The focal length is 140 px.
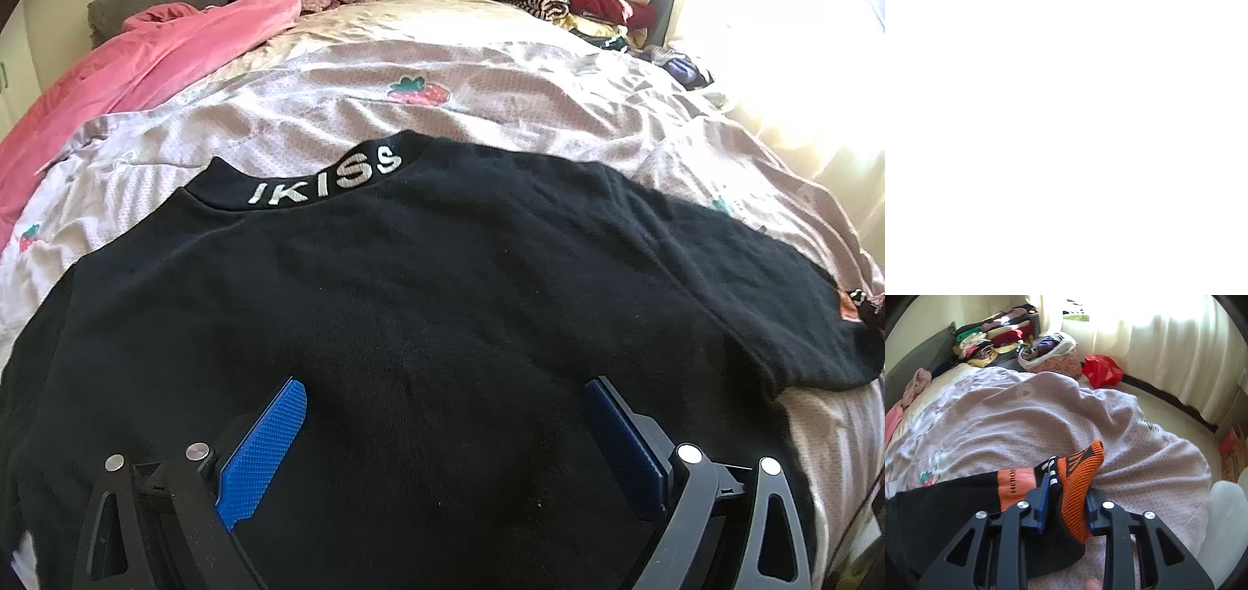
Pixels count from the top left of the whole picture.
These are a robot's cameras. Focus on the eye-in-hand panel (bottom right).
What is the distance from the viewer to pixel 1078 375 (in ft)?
4.10

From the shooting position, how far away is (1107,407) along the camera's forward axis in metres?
0.15

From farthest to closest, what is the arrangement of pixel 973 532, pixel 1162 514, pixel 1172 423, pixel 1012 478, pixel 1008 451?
pixel 1172 423, pixel 1008 451, pixel 1012 478, pixel 1162 514, pixel 973 532

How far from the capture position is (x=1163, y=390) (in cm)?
96.5

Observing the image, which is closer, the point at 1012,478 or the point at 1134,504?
the point at 1134,504

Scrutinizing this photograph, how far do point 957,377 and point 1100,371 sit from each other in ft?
3.40

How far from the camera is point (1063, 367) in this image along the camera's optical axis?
1.11m

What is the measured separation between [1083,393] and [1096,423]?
4.4 cm

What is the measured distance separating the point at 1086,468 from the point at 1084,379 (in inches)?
51.47

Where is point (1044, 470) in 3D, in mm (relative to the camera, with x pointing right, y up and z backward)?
(-20, -27, -135)

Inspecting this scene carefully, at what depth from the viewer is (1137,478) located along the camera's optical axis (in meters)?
0.11

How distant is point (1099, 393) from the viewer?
16.2 centimetres

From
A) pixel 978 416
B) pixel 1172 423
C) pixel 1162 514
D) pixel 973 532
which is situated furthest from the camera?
pixel 1172 423

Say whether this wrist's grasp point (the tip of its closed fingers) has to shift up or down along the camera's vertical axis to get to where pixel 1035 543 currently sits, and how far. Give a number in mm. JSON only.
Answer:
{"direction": "down", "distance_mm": 43}

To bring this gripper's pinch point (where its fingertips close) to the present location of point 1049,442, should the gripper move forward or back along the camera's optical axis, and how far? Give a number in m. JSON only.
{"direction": "forward", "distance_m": 0.031}

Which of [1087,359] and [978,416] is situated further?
[1087,359]

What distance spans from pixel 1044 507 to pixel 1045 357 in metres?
1.25

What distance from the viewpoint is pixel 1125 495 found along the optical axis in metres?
0.10

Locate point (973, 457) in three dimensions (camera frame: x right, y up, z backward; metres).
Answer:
(-0.118, -0.017, -0.152)

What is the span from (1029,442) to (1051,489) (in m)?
0.08

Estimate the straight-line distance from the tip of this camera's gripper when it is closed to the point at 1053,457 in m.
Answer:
0.03

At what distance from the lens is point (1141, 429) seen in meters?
0.12

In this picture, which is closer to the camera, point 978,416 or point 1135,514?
point 1135,514

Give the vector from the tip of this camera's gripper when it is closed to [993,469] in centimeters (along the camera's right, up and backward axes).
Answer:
(-8.3, 0.7, -1.2)

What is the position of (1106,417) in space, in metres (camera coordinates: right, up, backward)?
(0.046, 0.029, -0.150)

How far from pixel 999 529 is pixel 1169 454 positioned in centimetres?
15.6

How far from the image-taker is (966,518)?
0.328 ft
